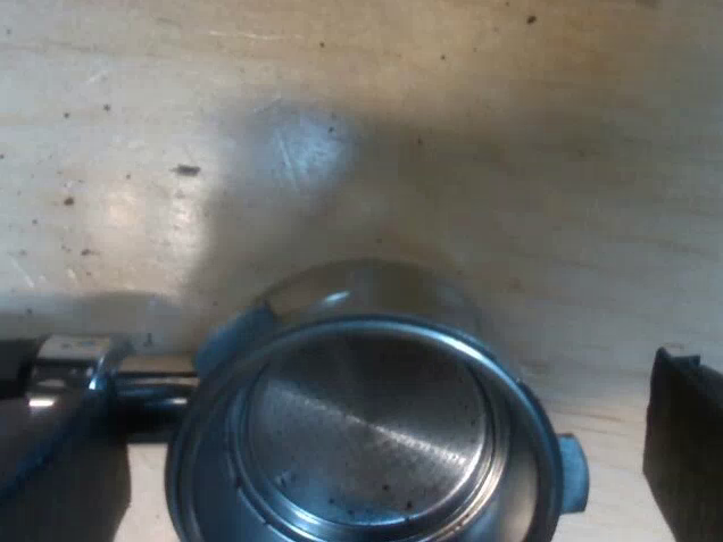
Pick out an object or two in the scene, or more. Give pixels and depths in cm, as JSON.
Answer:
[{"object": "holder", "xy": [362, 436], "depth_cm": 13.6}, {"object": "table", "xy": [339, 111], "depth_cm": 12.4}]

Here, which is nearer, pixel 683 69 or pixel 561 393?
pixel 683 69

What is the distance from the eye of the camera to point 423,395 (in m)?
0.130

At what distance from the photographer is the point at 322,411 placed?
13.3 centimetres

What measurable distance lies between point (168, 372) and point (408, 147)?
0.062m

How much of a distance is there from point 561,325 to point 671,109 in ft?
0.142

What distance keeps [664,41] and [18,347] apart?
130 millimetres

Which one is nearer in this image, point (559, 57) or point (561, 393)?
point (559, 57)

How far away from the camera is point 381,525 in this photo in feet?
0.443

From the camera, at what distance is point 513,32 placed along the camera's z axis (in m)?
0.117

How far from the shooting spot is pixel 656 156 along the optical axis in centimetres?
12.2

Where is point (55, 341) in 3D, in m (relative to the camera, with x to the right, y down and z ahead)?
(-0.060, 0.014, 0.138)

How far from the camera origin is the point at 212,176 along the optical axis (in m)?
0.130

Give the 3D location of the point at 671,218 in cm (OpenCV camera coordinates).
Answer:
(5.6, -0.9, 12.5)

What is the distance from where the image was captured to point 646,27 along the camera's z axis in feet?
0.376

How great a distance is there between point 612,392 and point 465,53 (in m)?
0.072

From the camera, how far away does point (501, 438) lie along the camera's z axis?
12.4 centimetres
